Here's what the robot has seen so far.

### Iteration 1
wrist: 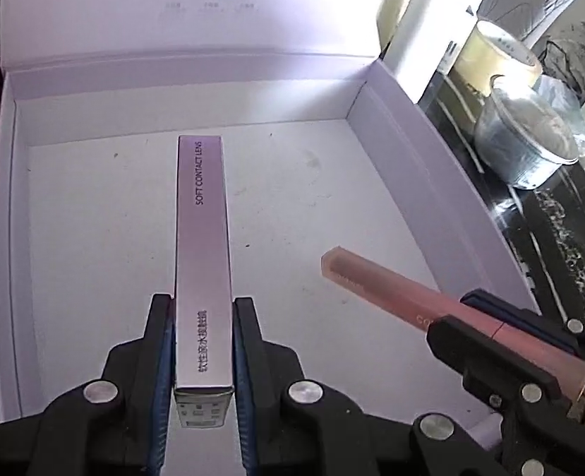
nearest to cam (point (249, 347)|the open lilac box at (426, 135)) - Point (249, 347)

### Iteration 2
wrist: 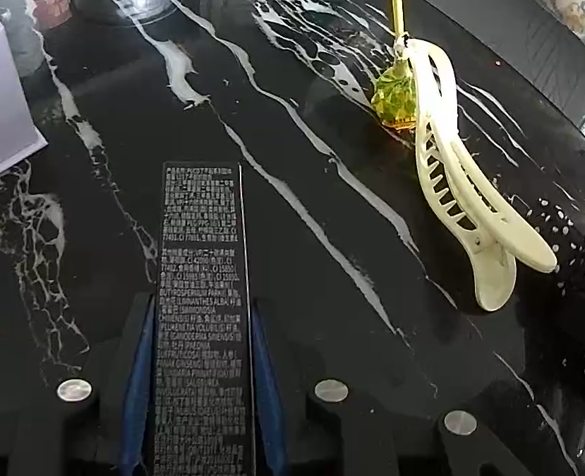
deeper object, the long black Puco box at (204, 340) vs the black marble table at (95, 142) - The black marble table
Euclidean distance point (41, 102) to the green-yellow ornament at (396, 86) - 15.4 cm
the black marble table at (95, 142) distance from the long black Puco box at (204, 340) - 9.7 cm
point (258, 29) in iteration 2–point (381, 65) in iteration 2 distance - 6.9 cm
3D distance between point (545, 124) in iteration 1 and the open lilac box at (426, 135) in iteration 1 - 18.5 cm
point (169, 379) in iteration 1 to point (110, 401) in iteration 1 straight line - 2.0 cm
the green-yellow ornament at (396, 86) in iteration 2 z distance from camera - 17.0 cm
